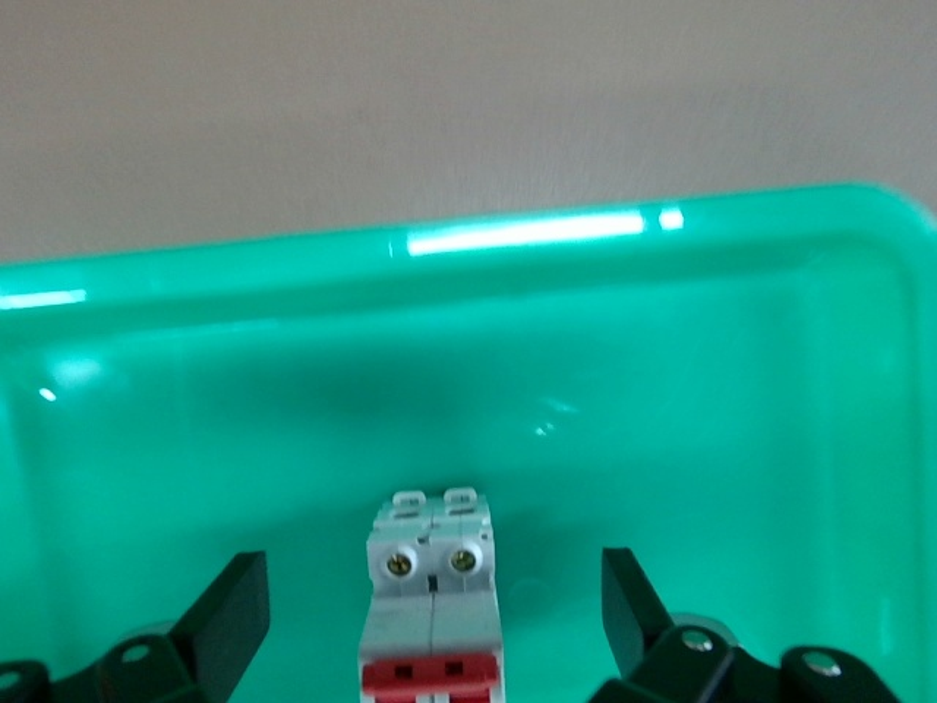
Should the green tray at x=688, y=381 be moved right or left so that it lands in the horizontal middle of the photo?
left
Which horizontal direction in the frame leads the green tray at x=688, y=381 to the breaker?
left
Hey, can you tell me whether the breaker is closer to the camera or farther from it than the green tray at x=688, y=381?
closer
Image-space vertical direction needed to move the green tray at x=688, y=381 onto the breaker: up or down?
down
